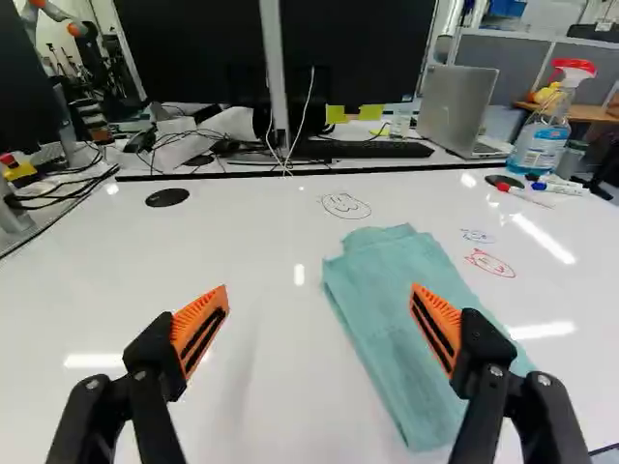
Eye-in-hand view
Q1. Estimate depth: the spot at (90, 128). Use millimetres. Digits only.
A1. 613

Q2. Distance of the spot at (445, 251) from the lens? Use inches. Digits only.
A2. 15.1

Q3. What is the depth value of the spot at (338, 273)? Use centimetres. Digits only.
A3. 32.3

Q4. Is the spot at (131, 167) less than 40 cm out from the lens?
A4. no

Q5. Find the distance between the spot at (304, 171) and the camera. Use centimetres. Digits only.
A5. 63.9

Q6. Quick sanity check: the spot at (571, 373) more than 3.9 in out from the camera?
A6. yes

